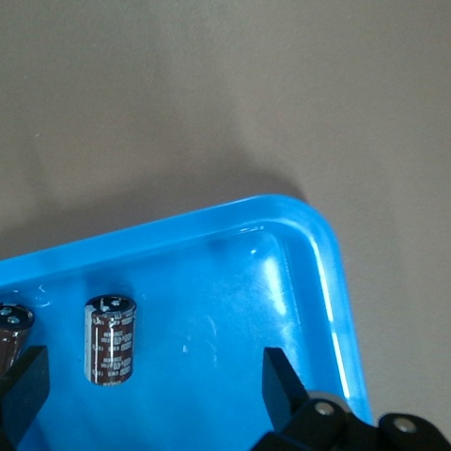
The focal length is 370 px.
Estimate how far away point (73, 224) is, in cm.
22.4
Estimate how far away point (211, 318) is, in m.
0.226
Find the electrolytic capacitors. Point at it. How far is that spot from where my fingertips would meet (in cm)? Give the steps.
Where the fingertips would meet: at (155, 367), depth ≈ 16.4 cm
Electrolytic capacitors: at (111, 341), depth ≈ 20.3 cm
Forward = object depth - fingertip depth = 20.3 - 16.4 = 3.9 cm
Right of the fingertips ≈ -2.7 cm
Down from the fingertips ≈ 0.0 cm
Total distance = sqrt(forward^2 + right^2 + down^2) = sqrt(3.9^2 + (-2.7)^2 + 0.0^2) = 4.7 cm
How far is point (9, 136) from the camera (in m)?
0.216
